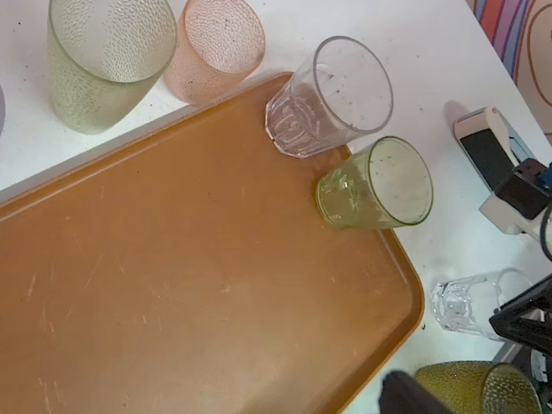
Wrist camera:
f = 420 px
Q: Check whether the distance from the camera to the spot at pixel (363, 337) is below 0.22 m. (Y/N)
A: N
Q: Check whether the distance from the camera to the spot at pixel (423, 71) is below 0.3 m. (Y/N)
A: N
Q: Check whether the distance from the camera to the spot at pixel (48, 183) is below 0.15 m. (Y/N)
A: N
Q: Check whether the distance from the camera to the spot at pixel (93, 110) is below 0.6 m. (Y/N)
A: Y
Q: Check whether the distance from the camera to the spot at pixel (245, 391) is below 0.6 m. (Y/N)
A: Y
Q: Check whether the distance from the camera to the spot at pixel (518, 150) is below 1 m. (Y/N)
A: Y
